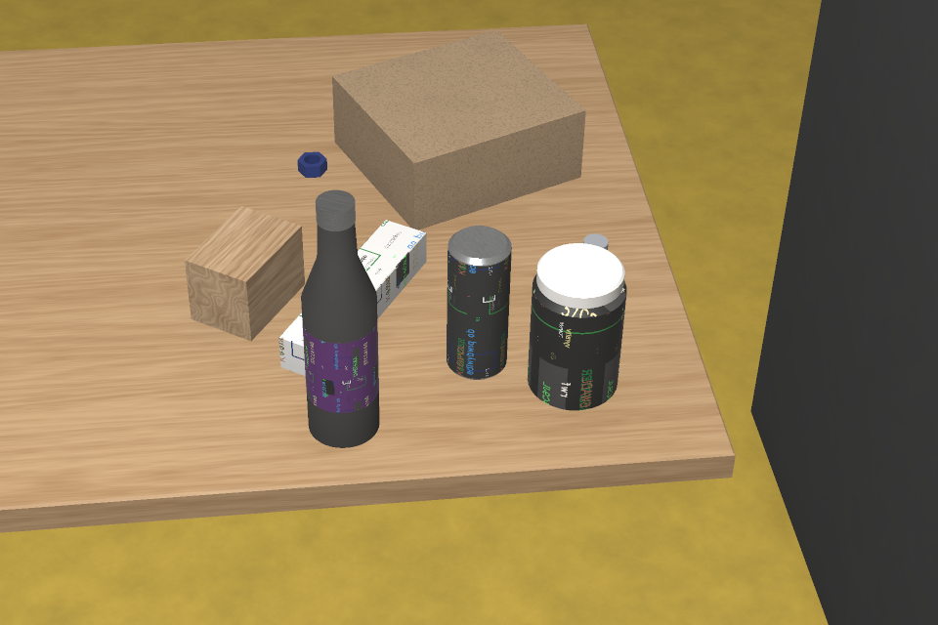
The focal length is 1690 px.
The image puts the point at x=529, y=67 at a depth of 5.6 ft.
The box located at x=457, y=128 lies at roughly 5.3 ft from the camera.
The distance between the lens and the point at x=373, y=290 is 4.4 ft.
